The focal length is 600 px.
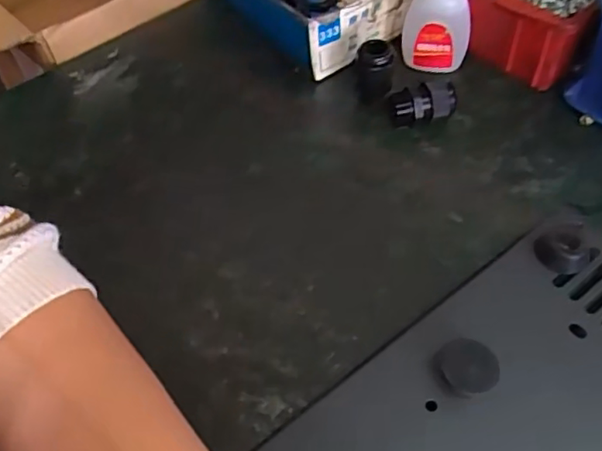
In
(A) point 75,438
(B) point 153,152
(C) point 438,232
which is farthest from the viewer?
(B) point 153,152

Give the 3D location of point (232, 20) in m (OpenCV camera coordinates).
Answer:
(-0.053, -0.161, 0.471)

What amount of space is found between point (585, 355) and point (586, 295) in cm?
3.2

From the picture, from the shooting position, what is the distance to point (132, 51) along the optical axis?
469mm

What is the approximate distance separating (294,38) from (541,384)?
0.276 m

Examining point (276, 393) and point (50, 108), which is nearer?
point (276, 393)

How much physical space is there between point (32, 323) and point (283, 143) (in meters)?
0.209

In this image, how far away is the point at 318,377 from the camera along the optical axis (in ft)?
1.003

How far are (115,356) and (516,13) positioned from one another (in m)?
0.320

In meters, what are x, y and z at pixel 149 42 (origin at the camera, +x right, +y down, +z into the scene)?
(-0.120, -0.145, 0.476)

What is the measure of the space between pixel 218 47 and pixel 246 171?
12.5cm

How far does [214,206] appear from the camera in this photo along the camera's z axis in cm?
37.5

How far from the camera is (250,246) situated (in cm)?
35.6

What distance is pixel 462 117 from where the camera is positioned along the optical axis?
16.09 inches

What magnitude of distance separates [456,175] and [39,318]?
0.835 ft

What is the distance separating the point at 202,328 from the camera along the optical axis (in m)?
0.331

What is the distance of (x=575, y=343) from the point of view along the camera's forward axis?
0.976 feet

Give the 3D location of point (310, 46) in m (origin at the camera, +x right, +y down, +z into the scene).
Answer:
(0.006, -0.125, 0.418)

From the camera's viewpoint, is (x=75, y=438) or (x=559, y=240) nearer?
(x=75, y=438)

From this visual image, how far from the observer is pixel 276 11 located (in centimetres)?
42.2

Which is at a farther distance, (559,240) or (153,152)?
(153,152)

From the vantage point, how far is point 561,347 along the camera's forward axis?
297 mm

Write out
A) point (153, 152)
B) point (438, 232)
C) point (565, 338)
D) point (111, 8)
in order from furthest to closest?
point (111, 8) > point (153, 152) > point (438, 232) > point (565, 338)
